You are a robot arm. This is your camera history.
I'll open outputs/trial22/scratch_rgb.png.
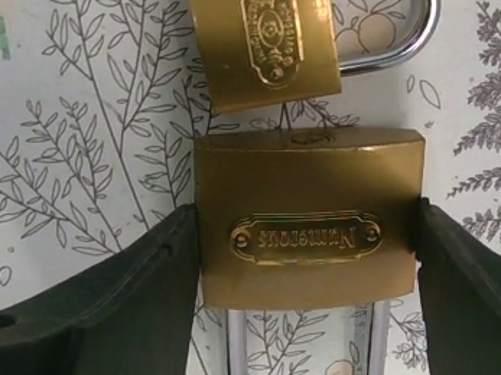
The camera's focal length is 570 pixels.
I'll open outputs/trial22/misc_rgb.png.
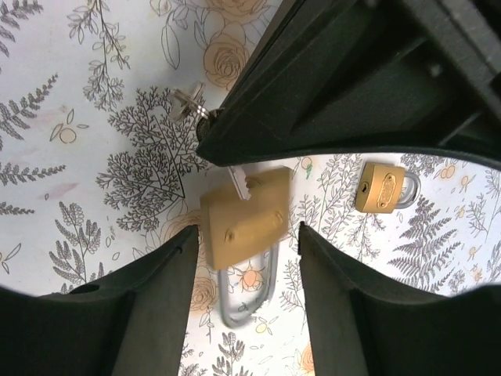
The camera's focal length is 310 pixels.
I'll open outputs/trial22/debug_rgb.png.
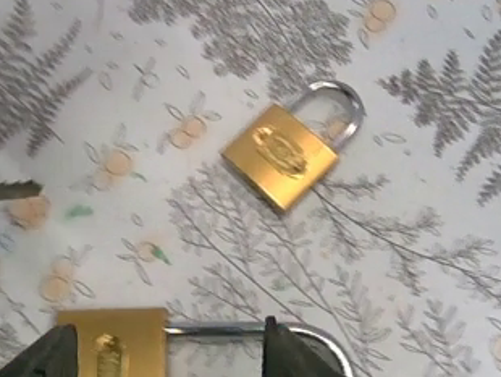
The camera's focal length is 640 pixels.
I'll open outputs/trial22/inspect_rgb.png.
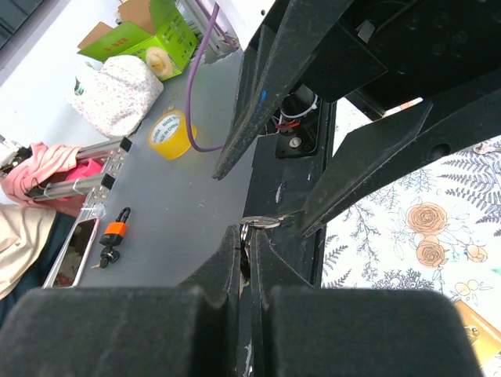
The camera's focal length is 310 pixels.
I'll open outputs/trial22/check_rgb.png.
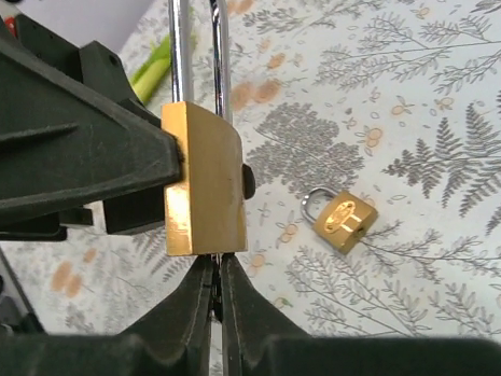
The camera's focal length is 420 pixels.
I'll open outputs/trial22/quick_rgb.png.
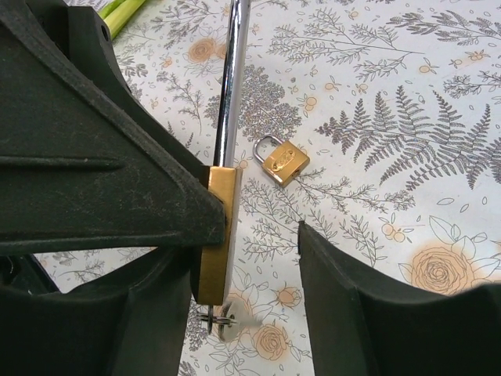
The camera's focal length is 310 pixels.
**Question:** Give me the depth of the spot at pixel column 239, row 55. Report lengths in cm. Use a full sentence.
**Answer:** From the look of it, the spot at pixel column 239, row 55 is 9.8 centimetres from the camera.

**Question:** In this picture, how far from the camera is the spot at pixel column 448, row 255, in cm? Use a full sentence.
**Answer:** The scene depth at the spot at pixel column 448, row 255 is 22.9 centimetres.

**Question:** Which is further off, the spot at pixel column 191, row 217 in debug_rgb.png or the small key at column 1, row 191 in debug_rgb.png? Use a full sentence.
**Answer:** Of the spot at pixel column 191, row 217 in debug_rgb.png and the small key at column 1, row 191 in debug_rgb.png, the camera is farther from the spot at pixel column 191, row 217 in debug_rgb.png.

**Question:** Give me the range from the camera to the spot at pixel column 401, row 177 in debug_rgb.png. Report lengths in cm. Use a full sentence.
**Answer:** From the lens, the spot at pixel column 401, row 177 in debug_rgb.png is about 26.3 centimetres away.

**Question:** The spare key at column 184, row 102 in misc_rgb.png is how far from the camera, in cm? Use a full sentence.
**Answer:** Measured from the camera, the spare key at column 184, row 102 in misc_rgb.png is 11.6 centimetres away.

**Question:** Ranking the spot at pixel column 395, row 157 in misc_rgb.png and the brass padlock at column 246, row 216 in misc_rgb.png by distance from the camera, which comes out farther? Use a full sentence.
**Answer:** Of the spot at pixel column 395, row 157 in misc_rgb.png and the brass padlock at column 246, row 216 in misc_rgb.png, the one sitting further away is the spot at pixel column 395, row 157 in misc_rgb.png.

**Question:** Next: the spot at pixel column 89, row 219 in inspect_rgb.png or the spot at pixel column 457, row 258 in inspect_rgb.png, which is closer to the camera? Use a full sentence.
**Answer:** Of the spot at pixel column 89, row 219 in inspect_rgb.png and the spot at pixel column 457, row 258 in inspect_rgb.png, the one in front from the camera's view is the spot at pixel column 457, row 258 in inspect_rgb.png.

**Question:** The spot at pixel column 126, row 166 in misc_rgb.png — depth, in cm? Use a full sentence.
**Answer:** The camera sees the spot at pixel column 126, row 166 in misc_rgb.png at a depth of 16.5 centimetres.

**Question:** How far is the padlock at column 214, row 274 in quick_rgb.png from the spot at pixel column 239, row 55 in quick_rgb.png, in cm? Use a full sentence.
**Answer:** The real-world distance between the padlock at column 214, row 274 in quick_rgb.png and the spot at pixel column 239, row 55 in quick_rgb.png is approximately 7.0 centimetres.

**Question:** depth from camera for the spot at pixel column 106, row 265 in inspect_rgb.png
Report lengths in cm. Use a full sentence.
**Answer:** The range from the camera to the spot at pixel column 106, row 265 in inspect_rgb.png is 57.0 centimetres.

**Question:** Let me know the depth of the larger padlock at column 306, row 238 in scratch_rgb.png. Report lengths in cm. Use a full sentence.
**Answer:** The range from the camera to the larger padlock at column 306, row 238 in scratch_rgb.png is 13.8 centimetres.

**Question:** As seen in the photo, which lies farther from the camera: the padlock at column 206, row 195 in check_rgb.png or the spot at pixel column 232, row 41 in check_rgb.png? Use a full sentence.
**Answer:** Of the two, the padlock at column 206, row 195 in check_rgb.png and the spot at pixel column 232, row 41 in check_rgb.png, the farther is the spot at pixel column 232, row 41 in check_rgb.png.

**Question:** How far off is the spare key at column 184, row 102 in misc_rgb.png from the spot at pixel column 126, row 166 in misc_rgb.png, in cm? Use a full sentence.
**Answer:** The straight-line distance between the spot at pixel column 126, row 166 in misc_rgb.png and the spare key at column 184, row 102 in misc_rgb.png is 6.8 centimetres.

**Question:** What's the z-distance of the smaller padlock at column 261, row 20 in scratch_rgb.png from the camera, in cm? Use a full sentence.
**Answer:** In camera coordinates, the smaller padlock at column 261, row 20 in scratch_rgb.png has a depth of 12.3 centimetres.

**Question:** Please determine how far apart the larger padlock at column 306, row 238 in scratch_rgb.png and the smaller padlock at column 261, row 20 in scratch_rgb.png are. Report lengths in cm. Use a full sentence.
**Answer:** A straight line from the larger padlock at column 306, row 238 in scratch_rgb.png to the smaller padlock at column 261, row 20 in scratch_rgb.png would be 5.2 centimetres long.

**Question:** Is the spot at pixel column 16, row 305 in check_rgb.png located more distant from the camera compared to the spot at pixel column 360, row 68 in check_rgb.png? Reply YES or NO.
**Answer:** YES

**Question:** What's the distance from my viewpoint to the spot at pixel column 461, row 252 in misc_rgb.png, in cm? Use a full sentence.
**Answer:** Along the camera's viewing axis, the spot at pixel column 461, row 252 in misc_rgb.png is 30.5 centimetres out.

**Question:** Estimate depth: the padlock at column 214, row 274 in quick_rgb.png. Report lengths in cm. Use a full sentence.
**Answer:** The depth of the padlock at column 214, row 274 in quick_rgb.png is 9.8 centimetres.

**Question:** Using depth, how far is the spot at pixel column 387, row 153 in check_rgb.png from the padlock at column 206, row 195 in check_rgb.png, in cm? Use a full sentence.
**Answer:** From the spot at pixel column 387, row 153 in check_rgb.png to the padlock at column 206, row 195 in check_rgb.png it is 22.1 centimetres.

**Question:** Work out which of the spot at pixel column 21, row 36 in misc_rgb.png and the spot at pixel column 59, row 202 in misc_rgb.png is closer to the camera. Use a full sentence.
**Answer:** Between the spot at pixel column 59, row 202 in misc_rgb.png and the spot at pixel column 21, row 36 in misc_rgb.png, the nearer to the camera turns out to be the spot at pixel column 21, row 36 in misc_rgb.png.

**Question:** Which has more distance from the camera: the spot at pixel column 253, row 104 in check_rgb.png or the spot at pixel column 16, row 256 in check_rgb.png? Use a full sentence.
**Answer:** Comparing how far the spot at pixel column 16, row 256 in check_rgb.png and the spot at pixel column 253, row 104 in check_rgb.png are from the camera, the farther is the spot at pixel column 16, row 256 in check_rgb.png.

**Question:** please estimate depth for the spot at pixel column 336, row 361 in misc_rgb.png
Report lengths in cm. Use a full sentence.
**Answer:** The camera sees the spot at pixel column 336, row 361 in misc_rgb.png at a depth of 8.2 centimetres.

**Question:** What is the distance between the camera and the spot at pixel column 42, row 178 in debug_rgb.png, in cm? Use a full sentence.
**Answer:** The scene depth at the spot at pixel column 42, row 178 in debug_rgb.png is 27.5 centimetres.

